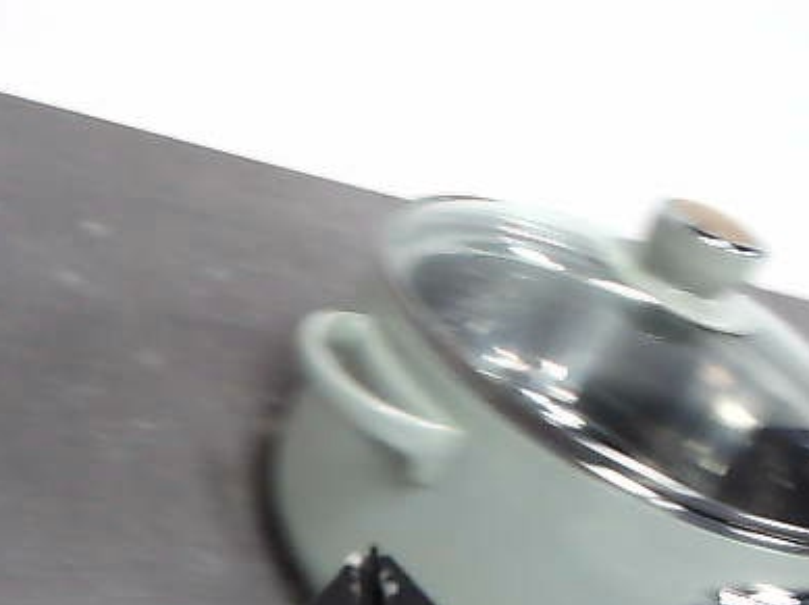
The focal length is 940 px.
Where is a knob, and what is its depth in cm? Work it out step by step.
Location: (699, 250)
Opposite edges: (652, 226), (751, 276)
Apparent span = √((751 − 652)² + (276 − 226)²) = 111 px
Actual span ≈ 4.0 cm
Distance = focal length × actual span ÷ apparent span = 940 × 4.0 ÷ 111 = 33.9 cm
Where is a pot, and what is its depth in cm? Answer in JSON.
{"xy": [649, 500], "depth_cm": 28.4}
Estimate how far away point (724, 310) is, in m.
0.354
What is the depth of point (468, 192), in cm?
90.8
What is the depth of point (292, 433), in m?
0.400
